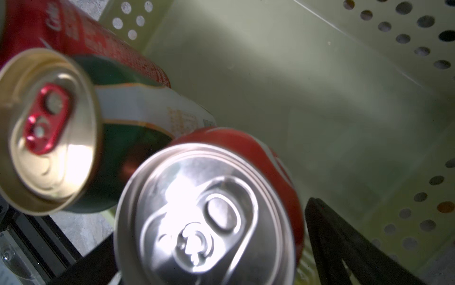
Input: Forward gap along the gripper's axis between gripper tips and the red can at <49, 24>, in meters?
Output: 0.026
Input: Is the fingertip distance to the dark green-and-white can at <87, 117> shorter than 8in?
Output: Yes
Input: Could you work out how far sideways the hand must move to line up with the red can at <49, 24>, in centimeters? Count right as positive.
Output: -8.5
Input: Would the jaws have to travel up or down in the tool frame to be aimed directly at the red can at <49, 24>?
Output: up
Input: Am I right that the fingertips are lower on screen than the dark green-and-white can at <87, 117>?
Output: Yes
